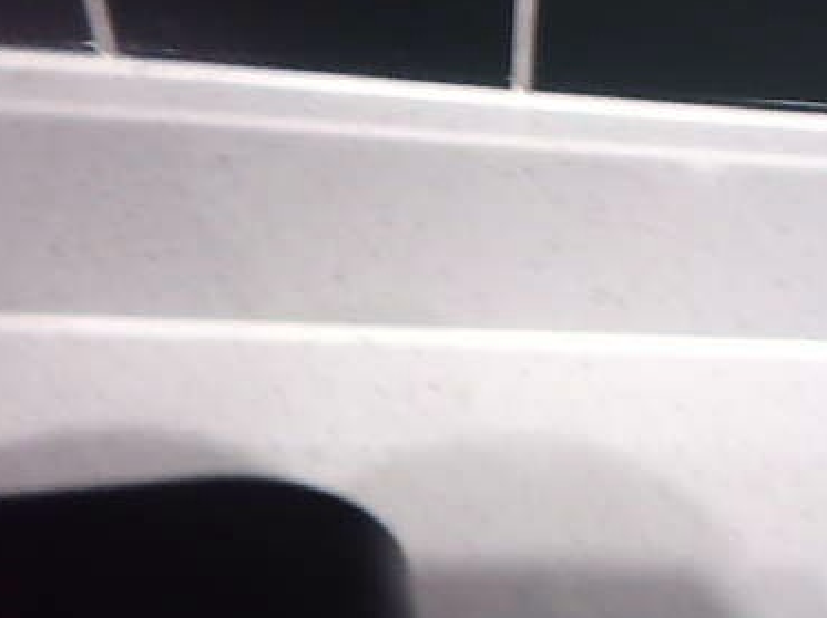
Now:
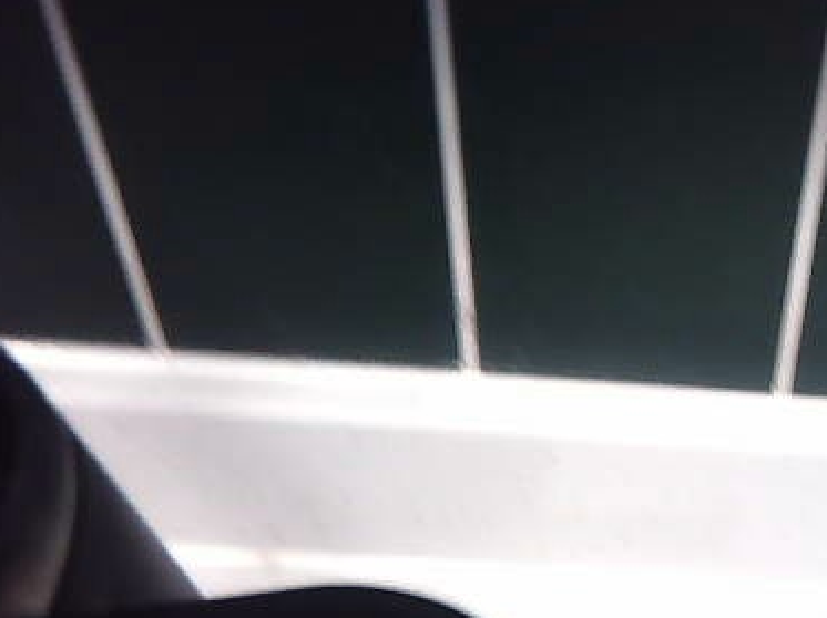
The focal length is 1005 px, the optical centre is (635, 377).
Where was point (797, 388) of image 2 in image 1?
[542, 85]
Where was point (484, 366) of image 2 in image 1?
[125, 48]
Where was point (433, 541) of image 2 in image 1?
[91, 299]
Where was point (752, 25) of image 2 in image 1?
out of view
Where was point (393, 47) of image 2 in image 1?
out of view
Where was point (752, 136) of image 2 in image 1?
out of view
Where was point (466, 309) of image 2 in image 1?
out of view
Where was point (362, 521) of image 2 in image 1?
out of view
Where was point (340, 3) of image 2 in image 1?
out of view
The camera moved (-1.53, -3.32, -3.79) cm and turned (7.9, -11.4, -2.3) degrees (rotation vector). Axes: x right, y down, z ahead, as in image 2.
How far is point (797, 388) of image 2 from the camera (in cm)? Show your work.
In image 1: (542, 85)
Lens distortion: small
Corrected for the turn = (542, 85) rotated by (-7.9, 11.4, 2.3) degrees = (751, 231)
Parallax in y = 231 - 388 = -157 px
Pixels from centre = 231 - 377 = -146 px
Depth = (focal length · move down - pixels from centre · move ahead) / parallax = (1005 · (-3.32) - (-146) · (-3.79)) / (-157) = (-3336.6 - 553.34) / (-157) = -3889.94 / (-157) = 24.8 cm
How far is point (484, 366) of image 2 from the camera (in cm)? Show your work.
In image 1: (125, 48)
Lens distortion: small
Corrected for the turn = (125, 48) rotated by (-7.9, 11.4, 2.3) degrees = (378, 200)
Parallax in y = 200 - 366 = -166 px
Pixels from centre = 200 - 377 = -177 px
Depth = (focal length · move down - pixels from centre · move ahead) / parallax = (1005 · (-3.32) - (-177) · (-3.79)) / (-166) = (-3336.6 - 670.83) / (-166) = -4007.43 / (-166) = 24.1 cm
